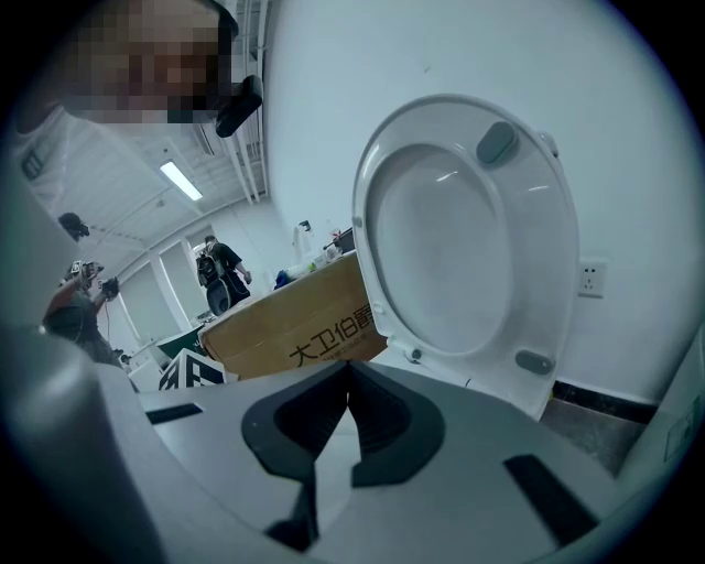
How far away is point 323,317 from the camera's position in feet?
1.794

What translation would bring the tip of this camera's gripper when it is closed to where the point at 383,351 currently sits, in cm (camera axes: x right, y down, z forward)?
(9.1, 14.4, 31.3)

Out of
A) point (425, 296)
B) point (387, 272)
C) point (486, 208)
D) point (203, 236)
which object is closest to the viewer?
point (486, 208)

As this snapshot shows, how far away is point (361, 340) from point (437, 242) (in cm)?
49.6

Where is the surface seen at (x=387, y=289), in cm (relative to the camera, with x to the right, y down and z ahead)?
(7.2, 2.2, 33.8)

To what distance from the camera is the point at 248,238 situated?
131.27 inches

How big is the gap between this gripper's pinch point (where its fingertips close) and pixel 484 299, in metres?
0.163

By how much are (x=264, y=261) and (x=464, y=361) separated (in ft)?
12.794

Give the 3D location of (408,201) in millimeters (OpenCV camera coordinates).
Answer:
(80, -111, 219)

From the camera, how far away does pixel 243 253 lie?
3320mm

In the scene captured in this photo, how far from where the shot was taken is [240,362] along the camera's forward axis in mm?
442

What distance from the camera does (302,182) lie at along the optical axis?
1316 mm

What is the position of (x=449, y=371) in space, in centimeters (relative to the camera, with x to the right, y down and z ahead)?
(17.3, 16.6, 24.8)

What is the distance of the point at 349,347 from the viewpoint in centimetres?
58.3

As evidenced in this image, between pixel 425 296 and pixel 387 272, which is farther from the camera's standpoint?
pixel 387 272

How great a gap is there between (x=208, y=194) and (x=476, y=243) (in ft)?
13.962

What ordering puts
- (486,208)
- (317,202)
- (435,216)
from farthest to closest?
(317,202) > (435,216) > (486,208)

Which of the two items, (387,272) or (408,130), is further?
(387,272)

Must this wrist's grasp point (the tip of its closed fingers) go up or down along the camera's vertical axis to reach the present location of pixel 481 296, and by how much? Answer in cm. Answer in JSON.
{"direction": "up", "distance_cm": 3.2}

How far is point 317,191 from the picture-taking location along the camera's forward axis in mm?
1138

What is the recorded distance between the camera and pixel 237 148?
168.9cm

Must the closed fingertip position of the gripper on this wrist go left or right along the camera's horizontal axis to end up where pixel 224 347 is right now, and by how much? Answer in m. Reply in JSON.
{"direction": "left", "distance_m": 0.391}

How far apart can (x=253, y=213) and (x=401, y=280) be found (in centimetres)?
413.0

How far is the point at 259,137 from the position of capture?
5.414 feet

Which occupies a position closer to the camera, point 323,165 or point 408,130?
point 408,130

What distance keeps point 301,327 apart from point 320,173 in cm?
97.2

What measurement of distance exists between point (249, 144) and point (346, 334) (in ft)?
9.223
